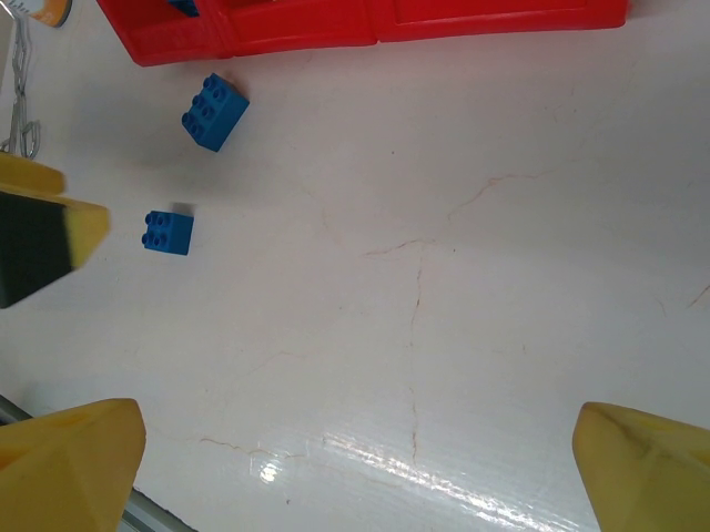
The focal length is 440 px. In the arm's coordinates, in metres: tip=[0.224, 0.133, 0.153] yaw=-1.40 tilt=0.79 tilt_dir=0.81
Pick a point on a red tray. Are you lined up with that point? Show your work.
Red tray: pixel (156, 33)
Spot straight below the gripper: (505, 369)
Offset right in the image ≈ -0.239 m
Offset up in the image ≈ 0.242 m
Image right, in the arm's axes = (cos(yaw), sin(yaw)) = (cos(-1.40), sin(-1.40)) = (0.170, -0.985)
Image up, in the arm's axes = (-sin(yaw), cos(yaw)) = (0.985, 0.170)
Move = offset right * image right + offset up * image up = -0.239 * (0.170, -0.985) + 0.242 * (0.985, 0.170) = (0.198, 0.277) m
New position = tip + move = (0.224, 0.133) + (0.198, 0.277) = (0.422, 0.410) m
Length of the move = sqrt(0.198^2 + 0.277^2) = 0.340 m
Lined up (within 0.02 m)? 0.340 >= 0.02, so no
